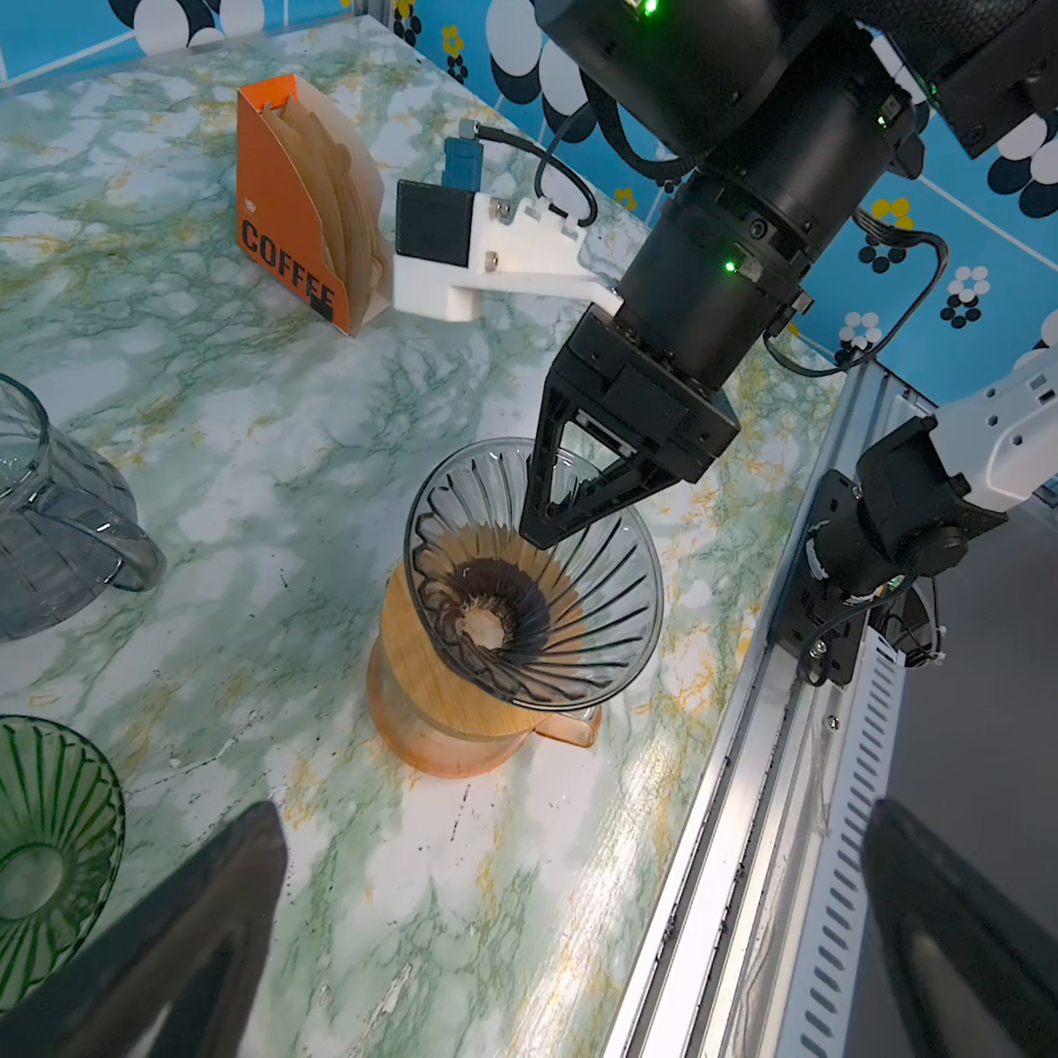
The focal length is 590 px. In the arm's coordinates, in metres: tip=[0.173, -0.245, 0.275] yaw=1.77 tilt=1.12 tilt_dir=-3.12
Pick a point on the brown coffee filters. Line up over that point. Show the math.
Brown coffee filters: pixel (318, 175)
Going straight down, the gripper lands at: (390, 910)
Error right in the image ≈ -0.121 m
Error up in the image ≈ 0.389 m
Image right, in the arm's axes = (cos(yaw), sin(yaw)) = (cos(1.77), sin(1.77)) = (-0.198, 0.980)
Image up, in the arm's axes = (-sin(yaw), cos(yaw)) = (-0.980, -0.198)
Move = error right · image right + error up · image up = -0.121 · (-0.198, 0.980) + 0.389 · (-0.980, -0.198) = (-0.357, -0.196) m
Goal = tip + move = (0.173, -0.245) + (-0.357, -0.196) = (-0.184, -0.441) m
Distance to move = √((-0.357)² + (-0.196)²) = 0.407 m
Lined up to begin with (within 0.02 m)? 0.407 ≥ 0.02, so no
